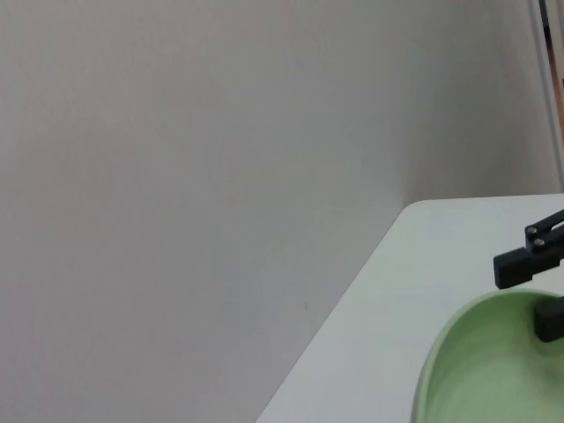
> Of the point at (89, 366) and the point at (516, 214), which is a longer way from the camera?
The point at (516, 214) is the more distant one.
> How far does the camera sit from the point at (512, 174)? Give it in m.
1.111 m, roughly.
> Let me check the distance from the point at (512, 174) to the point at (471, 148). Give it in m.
Looks like 0.229 m.
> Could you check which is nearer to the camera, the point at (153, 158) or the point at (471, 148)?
The point at (153, 158) is closer to the camera.
